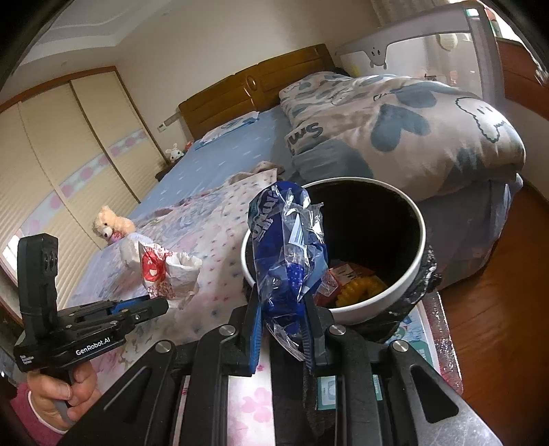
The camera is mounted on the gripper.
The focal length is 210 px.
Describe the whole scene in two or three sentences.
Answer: A gripper holds a crinkled blue and silver wrapper near a round white container with a dark interior that already has some colorful items in it. Another handheld gripper on the left, held by a person's hand, has a red and white wrapper at its tip. Behind them is a bed with a wooden headboard, a blue sheet and a patterned duvet.
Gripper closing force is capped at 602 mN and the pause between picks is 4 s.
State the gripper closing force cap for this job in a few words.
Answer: 602 mN
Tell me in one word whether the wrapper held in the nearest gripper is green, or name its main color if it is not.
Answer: Blue
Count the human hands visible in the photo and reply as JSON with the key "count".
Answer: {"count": 1}
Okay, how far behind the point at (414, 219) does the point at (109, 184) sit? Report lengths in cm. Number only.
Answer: 136.2
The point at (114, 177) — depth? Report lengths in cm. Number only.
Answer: 161.4
